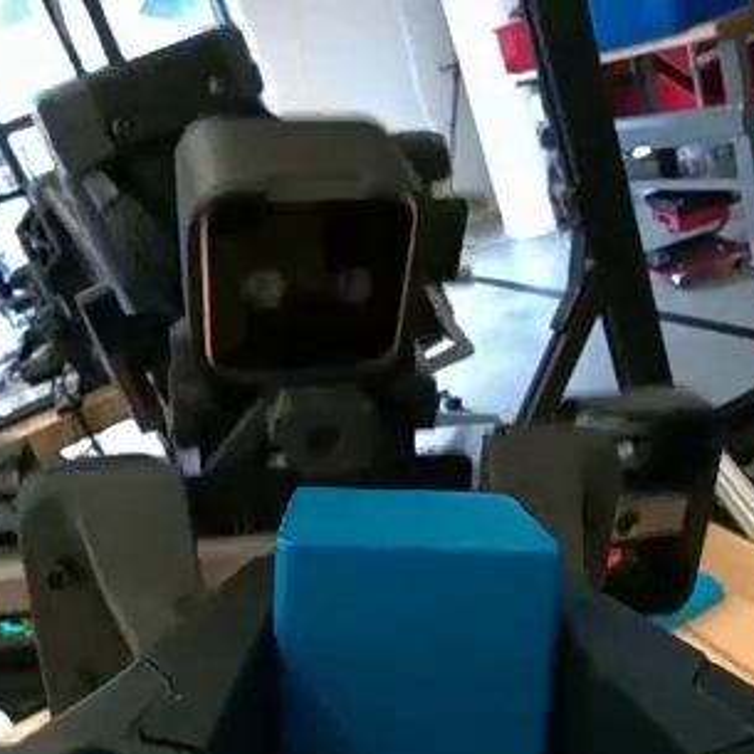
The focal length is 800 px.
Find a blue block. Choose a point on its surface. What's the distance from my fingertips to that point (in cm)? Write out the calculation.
Where the fingertips would meet: pixel (397, 593), depth ≈ 11.0 cm
Blue block: pixel (419, 594), depth ≈ 7.7 cm
Ahead = object depth − fingertip depth = 7.7 − 11.0 = -3.3 cm
Right of the fingertips ≈ -0.1 cm
Down from the fingertips ≈ -0.5 cm
Distance = √(ahead² + right² + down²) = √((-3.3)² + (-0.1)² + (-0.5)²) = 3.3 cm
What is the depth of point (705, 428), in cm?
17.5
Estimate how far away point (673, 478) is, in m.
0.178
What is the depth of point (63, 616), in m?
0.144
